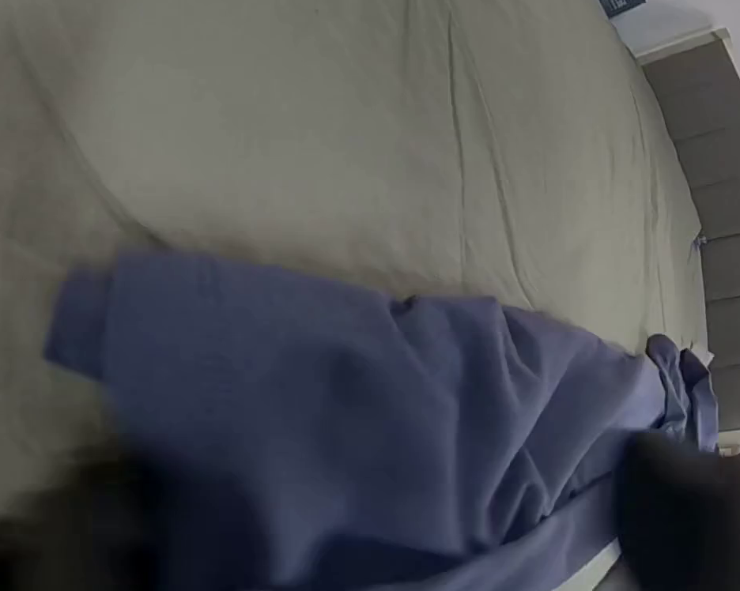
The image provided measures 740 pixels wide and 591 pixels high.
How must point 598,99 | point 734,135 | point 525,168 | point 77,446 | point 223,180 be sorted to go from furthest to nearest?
point 734,135
point 598,99
point 525,168
point 223,180
point 77,446

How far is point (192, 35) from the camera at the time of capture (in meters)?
0.164

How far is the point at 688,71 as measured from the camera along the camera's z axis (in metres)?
1.000

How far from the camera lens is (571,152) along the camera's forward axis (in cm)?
35.0

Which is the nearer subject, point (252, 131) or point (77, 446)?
point (77, 446)

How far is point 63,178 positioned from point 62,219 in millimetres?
14

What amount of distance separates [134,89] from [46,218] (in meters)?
0.061

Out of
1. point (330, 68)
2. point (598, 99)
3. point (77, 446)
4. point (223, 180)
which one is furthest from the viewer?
point (598, 99)

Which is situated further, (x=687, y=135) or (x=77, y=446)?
(x=687, y=135)

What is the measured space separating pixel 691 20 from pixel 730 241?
750mm

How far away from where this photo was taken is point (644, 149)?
2.090 feet

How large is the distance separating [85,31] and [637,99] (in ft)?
3.054

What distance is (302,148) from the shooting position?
0.658ft

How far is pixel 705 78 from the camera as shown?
0.959 m

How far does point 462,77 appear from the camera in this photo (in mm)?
237

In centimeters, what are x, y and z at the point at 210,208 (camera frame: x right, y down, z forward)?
(-6.2, -3.2, 16.6)

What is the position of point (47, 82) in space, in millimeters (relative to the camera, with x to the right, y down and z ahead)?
(-96, -57, 100)

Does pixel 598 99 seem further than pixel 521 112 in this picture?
Yes

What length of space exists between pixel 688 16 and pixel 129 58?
1.567 m

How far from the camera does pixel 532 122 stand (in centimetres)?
30.1

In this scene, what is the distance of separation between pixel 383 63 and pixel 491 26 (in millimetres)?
103

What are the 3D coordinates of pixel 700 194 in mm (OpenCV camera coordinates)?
(879, -247, 960)

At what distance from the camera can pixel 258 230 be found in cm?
17.8
